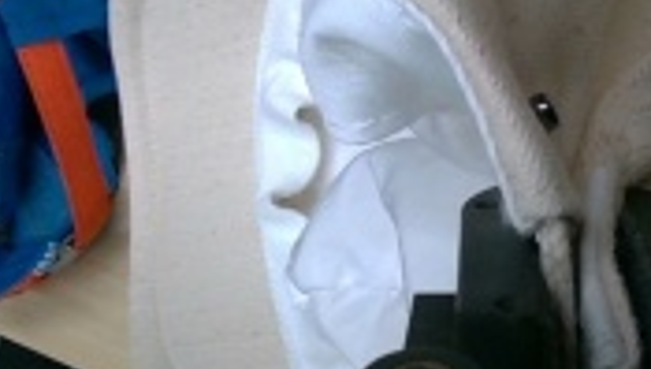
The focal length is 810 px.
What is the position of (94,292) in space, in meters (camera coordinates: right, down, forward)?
(-0.092, 0.045, 0.359)

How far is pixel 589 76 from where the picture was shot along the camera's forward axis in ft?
0.340

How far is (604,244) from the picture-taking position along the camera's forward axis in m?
0.086

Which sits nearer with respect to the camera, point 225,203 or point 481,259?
point 481,259

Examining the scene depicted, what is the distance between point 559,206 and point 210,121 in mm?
221

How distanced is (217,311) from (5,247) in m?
0.136

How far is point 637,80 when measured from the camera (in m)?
0.106

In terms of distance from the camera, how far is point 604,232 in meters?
0.088

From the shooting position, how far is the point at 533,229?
0.088 meters

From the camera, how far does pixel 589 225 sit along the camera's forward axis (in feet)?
0.291

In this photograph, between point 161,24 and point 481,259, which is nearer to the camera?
point 481,259

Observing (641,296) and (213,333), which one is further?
(213,333)

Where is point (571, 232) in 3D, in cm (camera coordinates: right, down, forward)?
(2.7, 0.5, 8.7)

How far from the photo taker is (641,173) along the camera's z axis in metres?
0.106

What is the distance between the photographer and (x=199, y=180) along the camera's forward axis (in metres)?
0.302

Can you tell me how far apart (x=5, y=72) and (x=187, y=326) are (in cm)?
12.8

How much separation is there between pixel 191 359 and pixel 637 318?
9.56 inches

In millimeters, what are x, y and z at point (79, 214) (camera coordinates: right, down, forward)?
(-88, 11, 325)

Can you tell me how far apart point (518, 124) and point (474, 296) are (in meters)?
0.021

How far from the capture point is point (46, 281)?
0.380 meters

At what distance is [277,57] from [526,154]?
0.608ft
